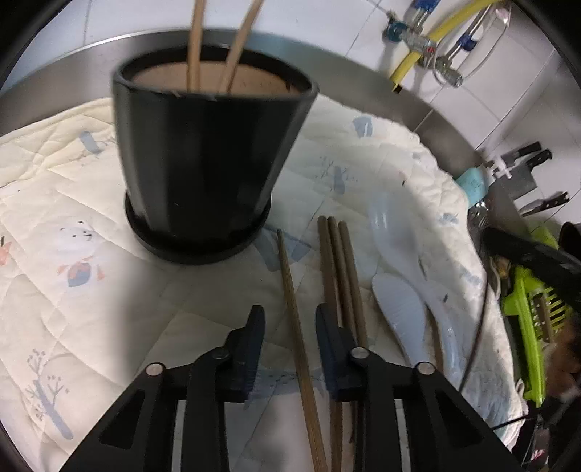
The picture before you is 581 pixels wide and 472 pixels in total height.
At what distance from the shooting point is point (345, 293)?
16.4 centimetres

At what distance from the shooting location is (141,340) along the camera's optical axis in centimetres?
10.2

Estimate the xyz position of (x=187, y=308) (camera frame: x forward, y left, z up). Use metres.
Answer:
(0.122, 0.062, -0.034)

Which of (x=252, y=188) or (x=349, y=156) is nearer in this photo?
(x=252, y=188)

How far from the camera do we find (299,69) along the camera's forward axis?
10.0 centimetres

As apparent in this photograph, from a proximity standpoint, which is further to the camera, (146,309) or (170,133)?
(146,309)

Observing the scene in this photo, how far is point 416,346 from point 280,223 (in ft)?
0.513

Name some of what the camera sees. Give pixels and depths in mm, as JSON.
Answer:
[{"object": "white spoon", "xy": [389, 222], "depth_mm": 233}, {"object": "white rice paddle", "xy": [399, 309], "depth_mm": 166}, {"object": "black pot", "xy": [207, 145], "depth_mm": 69}]

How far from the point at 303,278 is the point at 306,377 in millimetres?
70

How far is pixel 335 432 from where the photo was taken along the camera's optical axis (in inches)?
4.35

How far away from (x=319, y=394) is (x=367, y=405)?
8.4 cm

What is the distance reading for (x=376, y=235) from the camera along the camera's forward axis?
0.702 ft

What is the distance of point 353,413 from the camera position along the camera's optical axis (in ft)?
0.402

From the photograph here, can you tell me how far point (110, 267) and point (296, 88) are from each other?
158mm

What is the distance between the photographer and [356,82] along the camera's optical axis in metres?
0.250

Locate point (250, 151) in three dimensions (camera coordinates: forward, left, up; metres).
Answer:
(0.081, 0.016, 0.039)

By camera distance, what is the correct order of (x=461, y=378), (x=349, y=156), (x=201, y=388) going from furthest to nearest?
(x=349, y=156) > (x=461, y=378) > (x=201, y=388)

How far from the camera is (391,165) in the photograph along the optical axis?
0.301 metres
